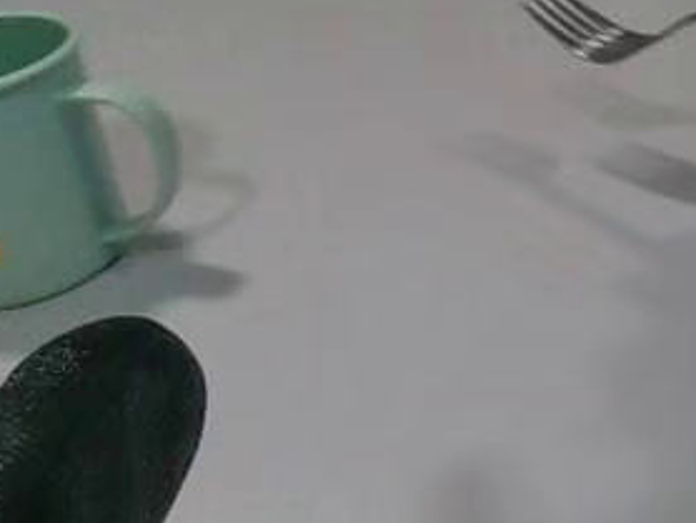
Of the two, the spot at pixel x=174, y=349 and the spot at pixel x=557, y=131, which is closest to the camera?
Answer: spot at pixel x=174, y=349
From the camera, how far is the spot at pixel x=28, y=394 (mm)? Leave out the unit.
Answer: 78
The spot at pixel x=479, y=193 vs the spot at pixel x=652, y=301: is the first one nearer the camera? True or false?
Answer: False.
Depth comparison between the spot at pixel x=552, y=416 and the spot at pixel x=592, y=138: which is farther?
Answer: spot at pixel x=592, y=138
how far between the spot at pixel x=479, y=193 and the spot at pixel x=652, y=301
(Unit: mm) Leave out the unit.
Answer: 89
